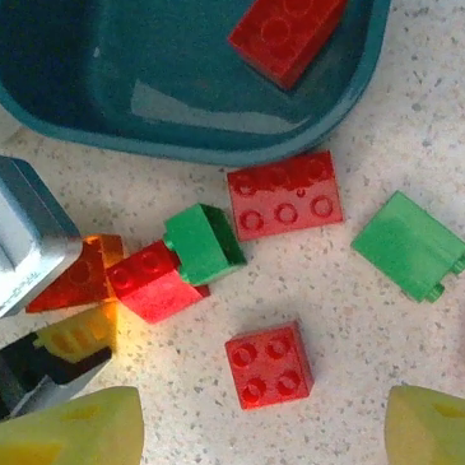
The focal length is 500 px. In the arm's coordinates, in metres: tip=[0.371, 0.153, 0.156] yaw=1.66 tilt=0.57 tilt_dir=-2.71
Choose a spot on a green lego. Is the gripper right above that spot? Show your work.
Green lego: pixel (404, 242)
Going straight down, the gripper lands at: (327, 321)
Offset right in the picture: about 0.034 m
Offset up in the picture: about 0.036 m
Picture right, in the arm's axes = (cos(yaw), sin(yaw)) = (cos(1.66), sin(1.66)) = (-0.089, 0.996)
Picture up, in the arm's axes = (-sin(yaw), cos(yaw)) = (-0.996, -0.089)
Move = offset right * picture right + offset up * picture up = 0.034 * (-0.089, 0.996) + 0.036 * (-0.996, -0.089) = (-0.039, 0.031) m
Goal = tip + move = (0.371, 0.153) + (-0.039, 0.031) = (0.332, 0.184) m
Distance to move = sqrt((-0.039)^2 + 0.031^2) = 0.050 m
Lined up (within 0.02 m)? 0.050 >= 0.02, so no
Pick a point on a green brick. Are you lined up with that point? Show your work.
Green brick: pixel (200, 236)
Going straight down, the gripper lands at: (327, 321)
Offset right in the picture: about -0.051 m
Offset up in the picture: about 0.040 m
Picture right, in the arm's axes = (cos(yaw), sin(yaw)) = (cos(1.66), sin(1.66)) = (-0.089, 0.996)
Picture up, in the arm's axes = (-sin(yaw), cos(yaw)) = (-0.996, -0.089)
Move = offset right * picture right + offset up * picture up = -0.051 * (-0.089, 0.996) + 0.040 * (-0.996, -0.089) = (-0.035, -0.054) m
Goal = tip + move = (0.371, 0.153) + (-0.035, -0.054) = (0.336, 0.099) m
Distance to move = sqrt((-0.035)^2 + (-0.054)^2) = 0.064 m
Lined up (within 0.02 m)? 0.064 >= 0.02, so no
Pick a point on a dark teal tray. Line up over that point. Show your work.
Dark teal tray: pixel (107, 10)
Going straight down, the gripper lands at: (327, 321)
Offset right in the picture: about -0.109 m
Offset up in the picture: about 0.160 m
Picture right, in the arm's axes = (cos(yaw), sin(yaw)) = (cos(1.66), sin(1.66)) = (-0.089, 0.996)
Picture up, in the arm's axes = (-sin(yaw), cos(yaw)) = (-0.996, -0.089)
Move = offset right * picture right + offset up * picture up = -0.109 * (-0.089, 0.996) + 0.160 * (-0.996, -0.089) = (-0.150, -0.123) m
Goal = tip + move = (0.371, 0.153) + (-0.150, -0.123) = (0.221, 0.030) m
Distance to move = sqrt((-0.150)^2 + (-0.123)^2) = 0.194 m
Lined up already (within 0.02 m)? 0.194 >= 0.02, so no
